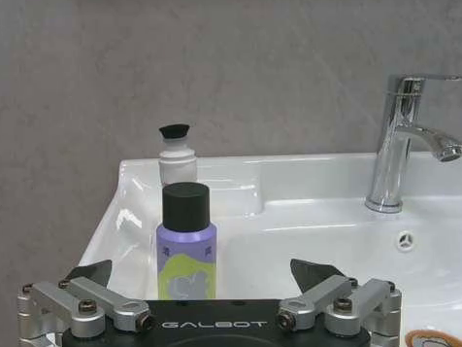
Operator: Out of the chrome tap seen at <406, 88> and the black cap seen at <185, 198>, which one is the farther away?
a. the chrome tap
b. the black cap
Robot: a
